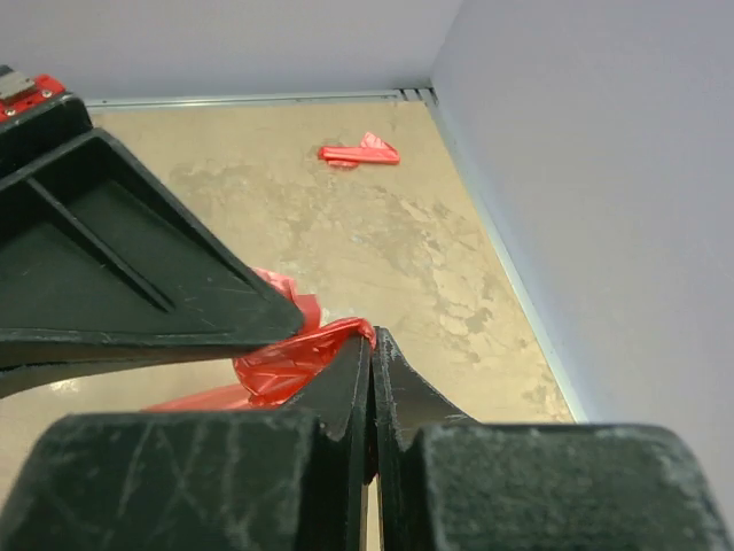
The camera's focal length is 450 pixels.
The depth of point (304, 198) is 24.7 inches.
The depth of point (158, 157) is 23.3 inches.
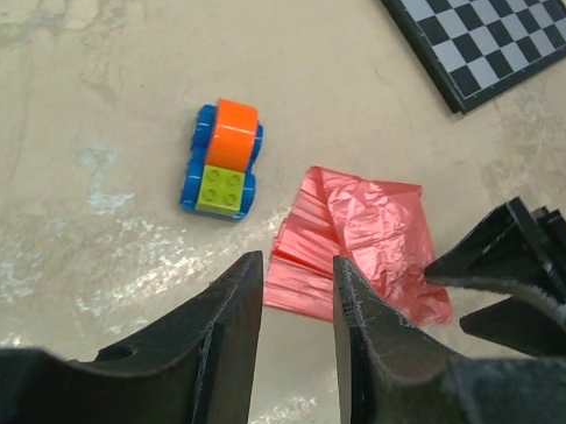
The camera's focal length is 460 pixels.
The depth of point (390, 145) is 18.6 inches.
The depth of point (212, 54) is 16.9 inches.
